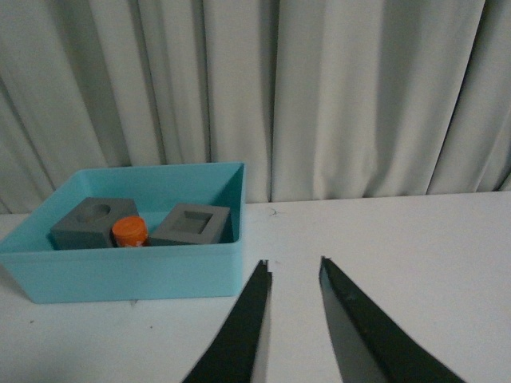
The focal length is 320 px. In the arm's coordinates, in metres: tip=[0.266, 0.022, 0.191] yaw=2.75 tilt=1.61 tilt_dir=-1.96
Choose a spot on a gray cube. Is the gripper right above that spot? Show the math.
Gray cube: at (190, 223)
Where the gripper would land: below the picture
Gap right in the picture ≈ -0.116 m
Gap up in the picture ≈ 0.326 m
Picture right, in the arm's axes = (cos(yaw), sin(yaw)) = (cos(2.75), sin(2.75)) = (-0.924, 0.382)
Picture up, in the arm's axes = (-sin(yaw), cos(yaw)) = (-0.382, -0.924)
Move = gap right * picture right + gap up * picture up = -0.116 * (-0.924, 0.382) + 0.326 * (-0.382, -0.924) = (-0.017, -0.346) m
Target = tip + move = (0.266, 0.022) + (-0.017, -0.346) = (0.249, -0.324) m
Length of the move = sqrt((-0.017)^2 + (-0.346)^2) = 0.346 m
Lined up (within 0.02 m)? 0.346 >= 0.02, so no
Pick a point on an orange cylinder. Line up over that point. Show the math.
Orange cylinder: at (130, 229)
Where the gripper would land: below the picture
Gap right in the picture ≈ -0.199 m
Gap up in the picture ≈ 0.304 m
Picture right, in the arm's axes = (cos(yaw), sin(yaw)) = (cos(2.75), sin(2.75)) = (-0.924, 0.382)
Picture up, in the arm's axes = (-sin(yaw), cos(yaw)) = (-0.382, -0.924)
Move = gap right * picture right + gap up * picture up = -0.199 * (-0.924, 0.382) + 0.304 * (-0.382, -0.924) = (0.068, -0.357) m
Target = tip + move = (0.266, 0.022) + (0.068, -0.357) = (0.334, -0.335) m
Length of the move = sqrt(0.068^2 + (-0.357)^2) = 0.363 m
Lined up to begin with (within 0.02 m)? 0.363 >= 0.02, so no
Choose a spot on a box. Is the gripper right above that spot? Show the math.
Box: at (52, 275)
Where the gripper would land: below the picture
Gap right in the picture ≈ -0.286 m
Gap up in the picture ≈ 0.238 m
Picture right, in the arm's axes = (cos(yaw), sin(yaw)) = (cos(2.75), sin(2.75)) = (-0.924, 0.382)
Picture up, in the arm's axes = (-sin(yaw), cos(yaw)) = (-0.382, -0.924)
Move = gap right * picture right + gap up * picture up = -0.286 * (-0.924, 0.382) + 0.238 * (-0.382, -0.924) = (0.173, -0.329) m
Target = tip + move = (0.266, 0.022) + (0.173, -0.329) = (0.439, -0.307) m
Length of the move = sqrt(0.173^2 + (-0.329)^2) = 0.372 m
Lined up (within 0.02 m)? 0.372 >= 0.02, so no
